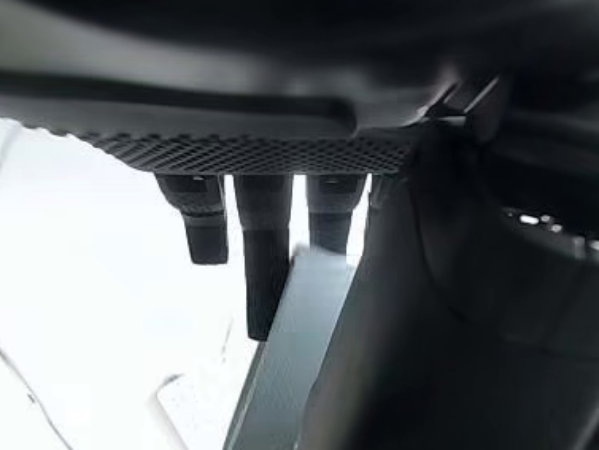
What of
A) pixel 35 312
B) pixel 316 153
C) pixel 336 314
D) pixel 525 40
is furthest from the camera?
pixel 35 312

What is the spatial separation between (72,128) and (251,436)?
8.8 cm

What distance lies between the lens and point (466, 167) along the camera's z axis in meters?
0.063

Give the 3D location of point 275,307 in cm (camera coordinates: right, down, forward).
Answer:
(-0.7, 2.3, 13.3)

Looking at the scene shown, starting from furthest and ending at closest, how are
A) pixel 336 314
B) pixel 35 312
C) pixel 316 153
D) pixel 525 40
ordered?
pixel 35 312
pixel 336 314
pixel 316 153
pixel 525 40

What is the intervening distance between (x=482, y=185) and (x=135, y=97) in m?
0.045

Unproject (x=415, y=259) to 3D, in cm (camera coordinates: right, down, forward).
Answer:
(1.6, 0.5, 6.7)

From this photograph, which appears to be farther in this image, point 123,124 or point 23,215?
point 23,215

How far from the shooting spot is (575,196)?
6.1 centimetres

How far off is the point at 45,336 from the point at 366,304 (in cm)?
58.9

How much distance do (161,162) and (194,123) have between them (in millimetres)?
28

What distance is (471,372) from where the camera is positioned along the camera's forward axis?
6.5 cm

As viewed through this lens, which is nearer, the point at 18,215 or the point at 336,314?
the point at 336,314

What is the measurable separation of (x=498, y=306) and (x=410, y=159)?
0.026 metres

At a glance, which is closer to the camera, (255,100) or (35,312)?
(255,100)

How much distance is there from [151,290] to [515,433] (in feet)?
1.953

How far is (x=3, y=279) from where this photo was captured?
557mm

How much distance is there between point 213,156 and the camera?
0.286 feet

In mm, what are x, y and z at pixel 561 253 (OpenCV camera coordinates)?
(31, 3, 56)

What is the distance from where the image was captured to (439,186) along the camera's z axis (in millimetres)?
65

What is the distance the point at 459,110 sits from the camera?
0.064 m

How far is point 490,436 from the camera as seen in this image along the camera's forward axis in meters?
0.067

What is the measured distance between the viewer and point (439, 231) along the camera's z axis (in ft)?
0.211
